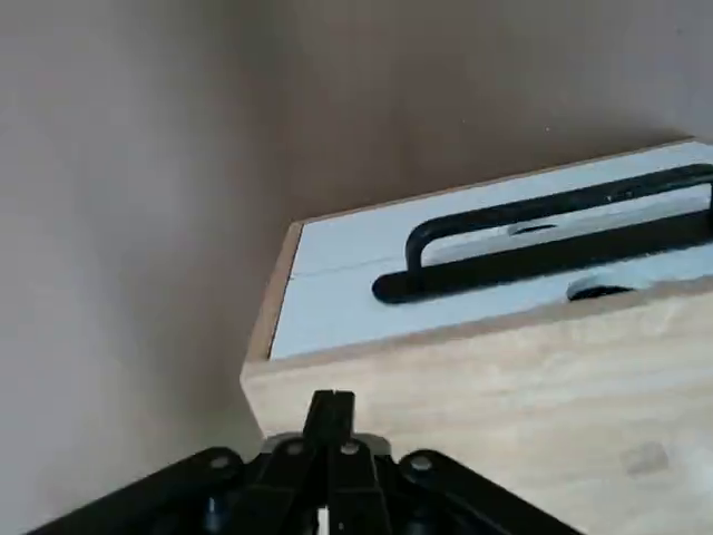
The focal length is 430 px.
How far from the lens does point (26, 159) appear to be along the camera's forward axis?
347 mm

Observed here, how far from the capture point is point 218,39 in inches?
12.29

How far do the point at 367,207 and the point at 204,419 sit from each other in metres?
0.301

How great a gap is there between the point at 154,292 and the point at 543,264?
1.115 feet

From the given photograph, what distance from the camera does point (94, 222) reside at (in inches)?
14.63

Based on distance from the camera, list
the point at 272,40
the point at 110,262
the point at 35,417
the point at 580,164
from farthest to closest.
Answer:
the point at 35,417 → the point at 110,262 → the point at 580,164 → the point at 272,40

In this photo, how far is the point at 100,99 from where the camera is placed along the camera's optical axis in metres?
0.328

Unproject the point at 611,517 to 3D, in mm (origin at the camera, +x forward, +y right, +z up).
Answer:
(241, 142, -138)

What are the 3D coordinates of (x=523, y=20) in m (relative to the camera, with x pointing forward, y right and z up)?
(0.310, 0.119, 0.183)

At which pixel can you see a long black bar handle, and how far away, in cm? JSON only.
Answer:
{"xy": [546, 259], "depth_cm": 22.3}

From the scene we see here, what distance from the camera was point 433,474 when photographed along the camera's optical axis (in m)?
0.098

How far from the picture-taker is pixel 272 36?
31.2cm

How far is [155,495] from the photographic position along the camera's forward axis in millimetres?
91

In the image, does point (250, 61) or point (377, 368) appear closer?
point (377, 368)

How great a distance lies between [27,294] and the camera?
40.2 centimetres

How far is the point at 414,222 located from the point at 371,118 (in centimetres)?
9.5

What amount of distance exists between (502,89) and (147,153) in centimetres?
28.5

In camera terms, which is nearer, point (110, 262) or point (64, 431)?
point (110, 262)
